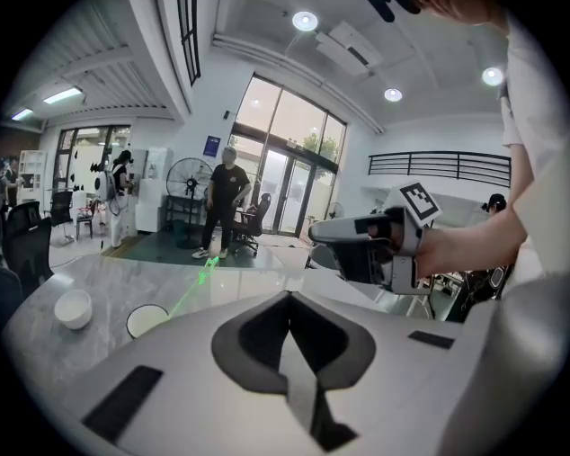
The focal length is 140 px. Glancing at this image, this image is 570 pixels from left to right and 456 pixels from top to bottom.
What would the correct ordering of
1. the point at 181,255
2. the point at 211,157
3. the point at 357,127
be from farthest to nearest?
the point at 357,127 > the point at 211,157 > the point at 181,255

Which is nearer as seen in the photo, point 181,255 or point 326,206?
point 181,255

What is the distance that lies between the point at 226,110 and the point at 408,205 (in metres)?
3.85

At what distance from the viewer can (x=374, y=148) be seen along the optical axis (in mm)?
4122

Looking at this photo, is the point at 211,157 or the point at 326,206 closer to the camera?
the point at 211,157

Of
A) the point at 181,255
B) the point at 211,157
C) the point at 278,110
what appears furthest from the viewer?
the point at 278,110

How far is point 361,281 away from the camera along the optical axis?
0.603 ft

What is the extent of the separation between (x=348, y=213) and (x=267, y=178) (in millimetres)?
2956

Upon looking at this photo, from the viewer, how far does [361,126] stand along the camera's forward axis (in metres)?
3.86

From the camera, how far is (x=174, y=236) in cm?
224.3

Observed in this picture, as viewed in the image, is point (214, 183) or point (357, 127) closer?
point (214, 183)

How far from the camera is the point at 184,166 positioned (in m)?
1.74

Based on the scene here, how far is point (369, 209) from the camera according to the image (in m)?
4.84

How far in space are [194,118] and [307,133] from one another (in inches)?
122.02

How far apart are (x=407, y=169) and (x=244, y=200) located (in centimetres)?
476.6

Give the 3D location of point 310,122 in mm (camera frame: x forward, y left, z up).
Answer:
(3558, -789, 3288)

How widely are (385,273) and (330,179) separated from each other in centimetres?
469.3

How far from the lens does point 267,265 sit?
217.7cm

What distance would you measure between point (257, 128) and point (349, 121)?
3.37 meters

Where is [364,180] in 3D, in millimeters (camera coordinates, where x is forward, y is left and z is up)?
(4408, -2923, 1753)

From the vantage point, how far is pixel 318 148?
3.85 metres

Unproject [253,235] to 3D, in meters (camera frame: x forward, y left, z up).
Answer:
(2.490, 0.577, -0.135)

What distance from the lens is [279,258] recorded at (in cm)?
256.0
